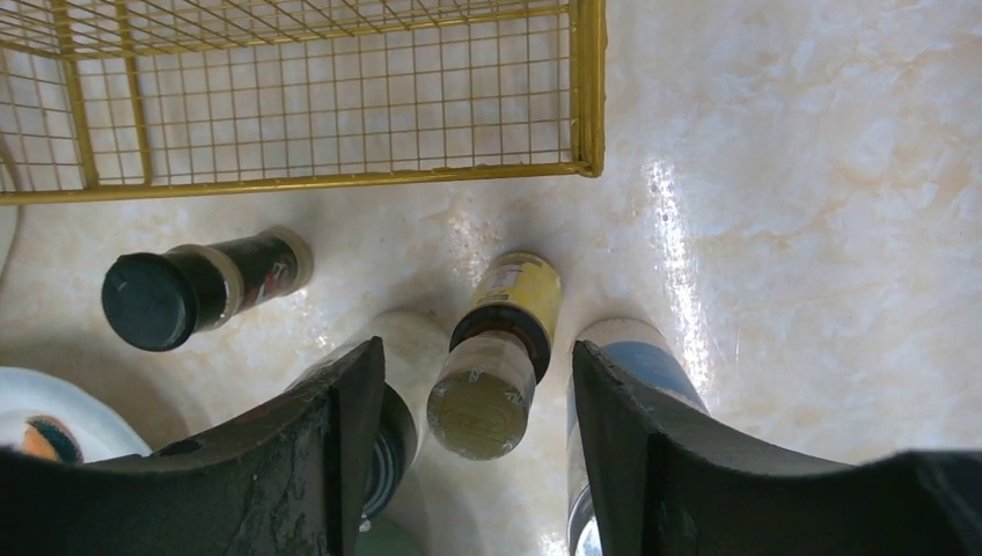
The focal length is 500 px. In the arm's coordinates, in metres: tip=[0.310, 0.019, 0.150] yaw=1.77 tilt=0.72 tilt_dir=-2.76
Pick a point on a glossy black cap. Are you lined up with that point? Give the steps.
Glossy black cap: pixel (148, 290)
Where the gripper would land if it went straight down: (478, 350)
Offset right in the image ≈ -0.137 m
Offset up in the image ≈ 0.008 m
Image right, in the arm's axes = (cos(yaw), sin(yaw)) = (cos(1.77), sin(1.77)) = (-0.198, 0.980)
Image up, in the arm's axes = (-sin(yaw), cos(yaw)) = (-0.980, -0.198)
Move = offset right × image right + offset up × image up = -0.137 × (-0.198, 0.980) + 0.008 × (-0.980, -0.198) = (0.019, -0.136) m
New position = tip + move = (0.310, 0.019) + (0.019, -0.136) = (0.329, -0.117) m
Length of the move = √(0.019² + (-0.136)²) = 0.137 m
Lined up (within 0.02 m)? 0.137 ≥ 0.02, so no
